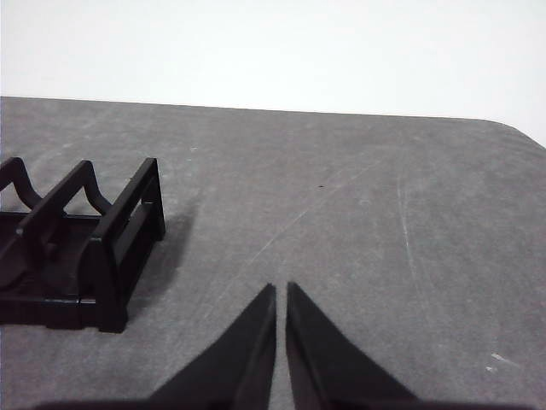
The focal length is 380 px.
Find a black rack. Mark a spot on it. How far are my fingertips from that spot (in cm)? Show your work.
Where the fingertips would meet: at (282, 296), depth ≈ 12.3 cm
Black rack: at (52, 289), depth ≈ 25.4 cm
Forward = object depth - fingertip depth = 25.4 - 12.3 = 13.1 cm
Right of the fingertips ≈ -15.0 cm
Down from the fingertips ≈ 2.7 cm
Distance = √(forward² + right² + down²) = √(13.1² + (-15.0)² + 2.7²) = 20.1 cm
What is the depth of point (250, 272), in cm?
32.3
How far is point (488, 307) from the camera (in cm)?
30.3
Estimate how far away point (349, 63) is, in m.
0.667
